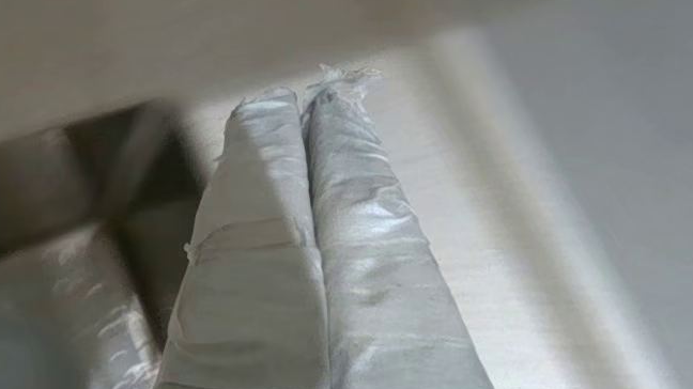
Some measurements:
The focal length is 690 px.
Q: how far away is the spot at (201, 90) from the spot at (565, 247)
[a] 25.2 cm
[b] 16.3 cm
A: a
Q: Between the spot at (153, 131) and the spot at (484, 75), what's the distance?
[a] 21.8 cm
[b] 10.5 cm
[c] 5.0 cm
A: a
Q: For my depth test, please say which of the spot at (434, 141) and the spot at (201, 90) is the farther object.
[a] the spot at (201, 90)
[b] the spot at (434, 141)
A: b
Q: Along the viewing direction, how far away is the spot at (339, 43)?
[a] 45.6 cm
[b] 20.5 cm
[c] 30.6 cm
A: a
Q: How much distance lies between the spot at (434, 141) and the spot at (490, 5), point to point?
[a] 9.2 cm
[b] 5.0 cm
A: a
Q: is the spot at (153, 131) more distant from the lens than the spot at (565, 247)
[a] Yes
[b] No
A: b
